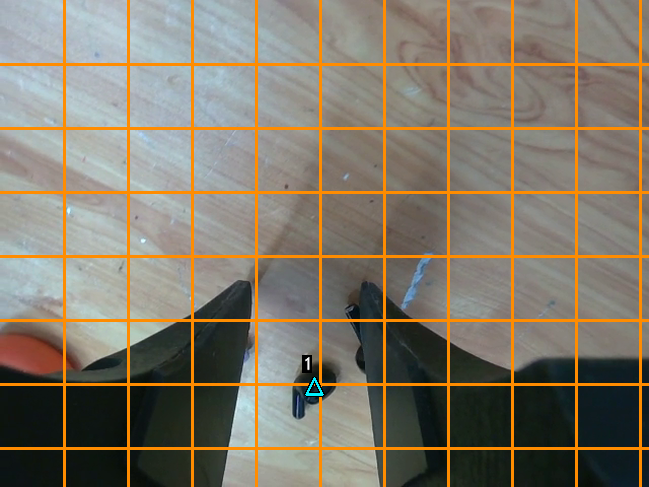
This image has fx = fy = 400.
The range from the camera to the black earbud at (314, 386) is seventeen centimetres.
